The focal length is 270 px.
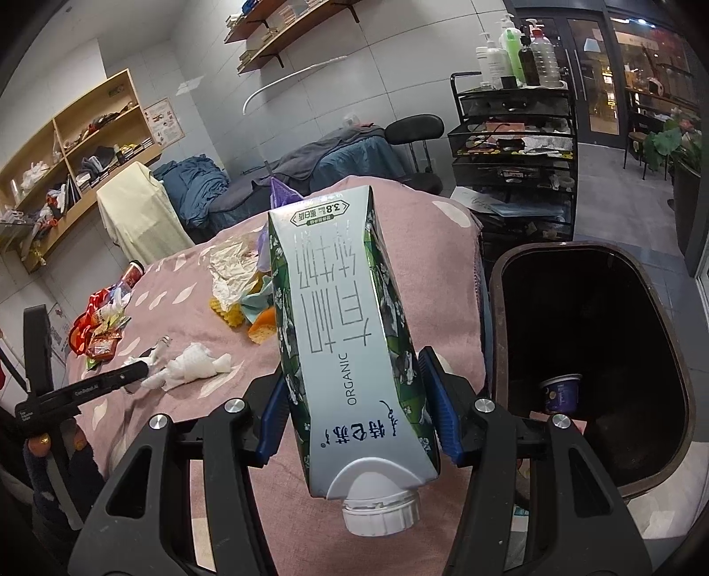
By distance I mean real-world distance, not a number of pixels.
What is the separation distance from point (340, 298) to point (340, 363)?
2.1 cm

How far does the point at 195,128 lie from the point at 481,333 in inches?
133.57

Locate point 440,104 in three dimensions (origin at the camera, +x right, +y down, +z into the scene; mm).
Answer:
(384, -867, 1053)

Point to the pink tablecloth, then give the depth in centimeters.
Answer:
(186, 319), 35.7 centimeters

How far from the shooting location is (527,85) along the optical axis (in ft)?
1.660

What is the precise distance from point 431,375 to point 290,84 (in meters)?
1.996

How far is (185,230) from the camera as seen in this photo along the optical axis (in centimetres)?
176.6

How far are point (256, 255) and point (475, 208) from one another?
0.580 metres

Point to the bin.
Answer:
[665,310]

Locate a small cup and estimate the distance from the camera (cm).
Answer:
[561, 392], 33.9 cm

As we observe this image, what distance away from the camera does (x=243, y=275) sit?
13.01 inches

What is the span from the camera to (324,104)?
1424 millimetres

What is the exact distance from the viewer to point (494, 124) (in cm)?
56.1

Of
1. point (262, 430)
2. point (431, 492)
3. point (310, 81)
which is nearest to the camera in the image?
point (262, 430)

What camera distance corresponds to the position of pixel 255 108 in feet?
5.796

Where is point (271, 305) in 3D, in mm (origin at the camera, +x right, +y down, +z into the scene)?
(-97, 22, 290)

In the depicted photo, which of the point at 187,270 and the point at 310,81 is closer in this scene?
the point at 187,270

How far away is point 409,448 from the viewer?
7.4 centimetres

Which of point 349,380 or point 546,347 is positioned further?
point 546,347

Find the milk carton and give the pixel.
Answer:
(350,337)

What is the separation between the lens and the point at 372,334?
85 mm
